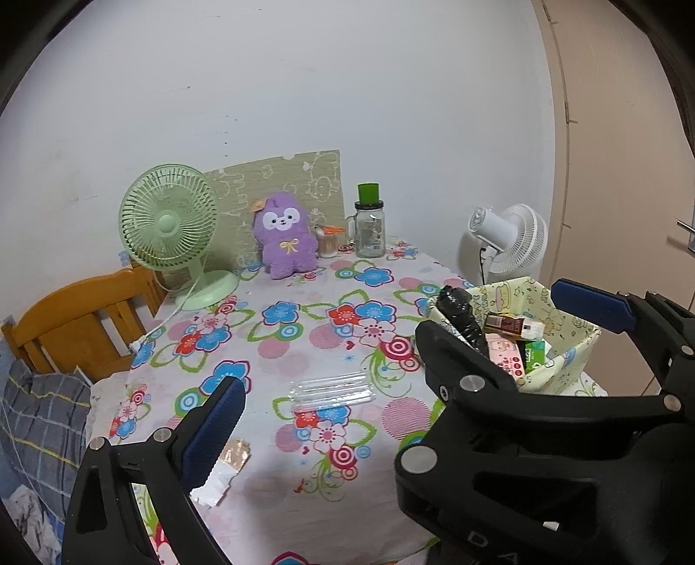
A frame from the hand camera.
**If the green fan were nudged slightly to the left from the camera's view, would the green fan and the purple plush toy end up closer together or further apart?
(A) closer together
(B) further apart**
(B) further apart

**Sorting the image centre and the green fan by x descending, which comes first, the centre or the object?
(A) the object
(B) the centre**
(B) the centre

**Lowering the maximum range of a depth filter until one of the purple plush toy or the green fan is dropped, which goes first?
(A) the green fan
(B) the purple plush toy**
(B) the purple plush toy

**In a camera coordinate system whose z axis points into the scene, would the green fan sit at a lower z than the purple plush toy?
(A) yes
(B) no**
(A) yes

